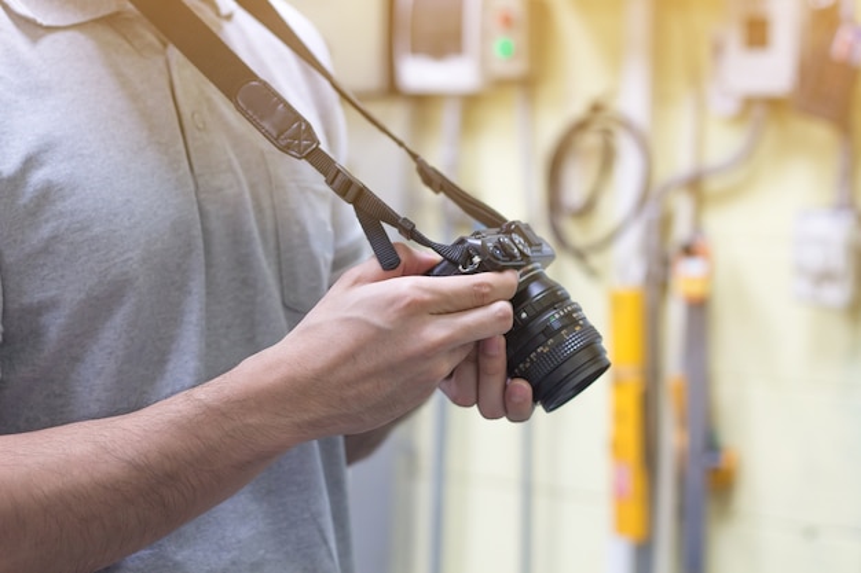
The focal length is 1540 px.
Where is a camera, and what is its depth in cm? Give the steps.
Position in the image: (537, 313)
Edge pixels: (487, 228), (581, 390)
Size in the image = sqrt((581 - 487)**2 + (390 - 228)**2) = 187 px
Real size ~ 14.1 cm
Distance from the camera = focal length * real size / size in the image = 1540 * 14.1 / 187 = 116.1 cm
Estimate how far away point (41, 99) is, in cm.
116.6
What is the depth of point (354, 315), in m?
1.068
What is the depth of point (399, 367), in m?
1.076
